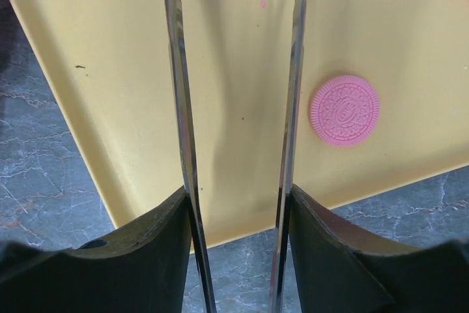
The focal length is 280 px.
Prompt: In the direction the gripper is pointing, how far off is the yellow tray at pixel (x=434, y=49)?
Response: 8.1 centimetres

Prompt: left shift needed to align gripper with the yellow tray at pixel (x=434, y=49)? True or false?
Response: false

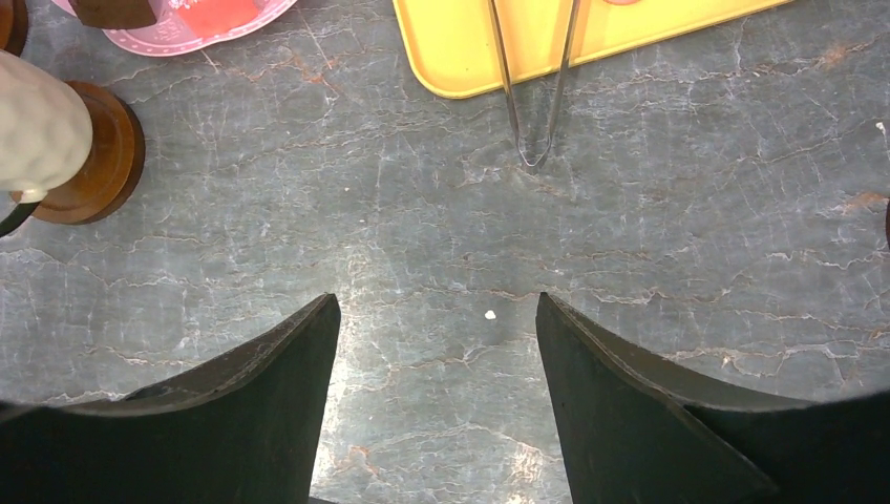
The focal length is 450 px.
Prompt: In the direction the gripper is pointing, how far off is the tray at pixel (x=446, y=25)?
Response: 25.3 centimetres

